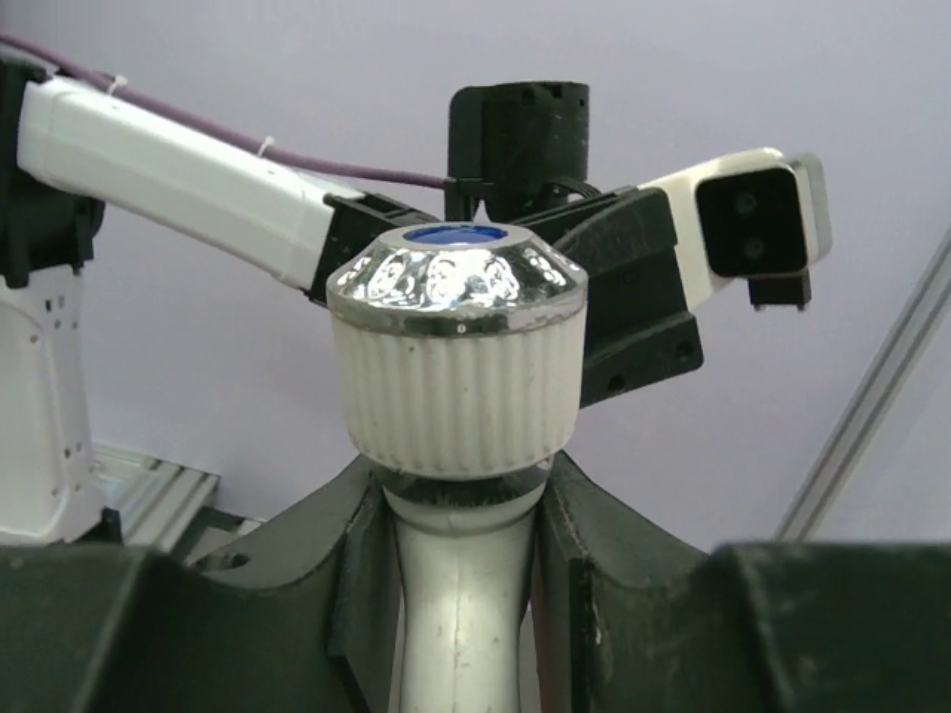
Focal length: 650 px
Wider than 1 inch? I mean the round ribbed knob.
yes
Say the depth of the round ribbed knob. Give it in inches. Roughly is fine. Say it as you would aloud.
four inches
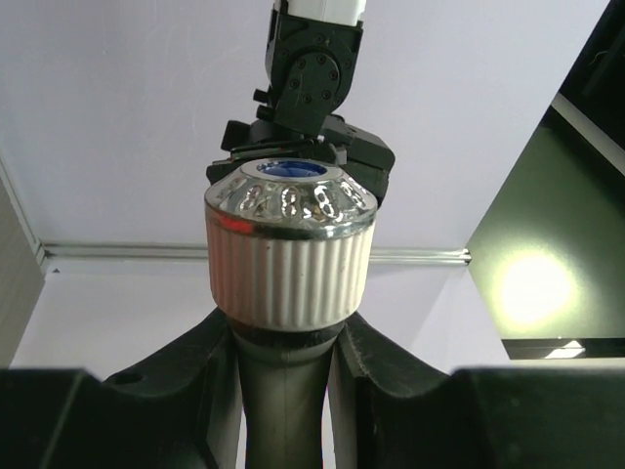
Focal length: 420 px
Say the depth of the round ribbed knob. Give it in inches. Roughly is fine. Say it as you would aloud.
four inches
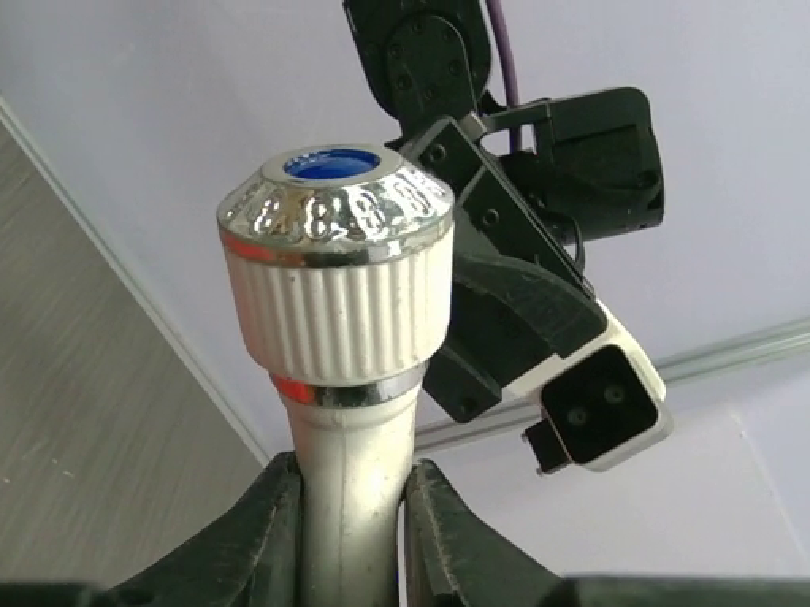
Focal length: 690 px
Say the depth of the round ribbed knob at pixel (333, 221). Give it in inches. Roughly is fine. Say it as you would aloud.
four inches
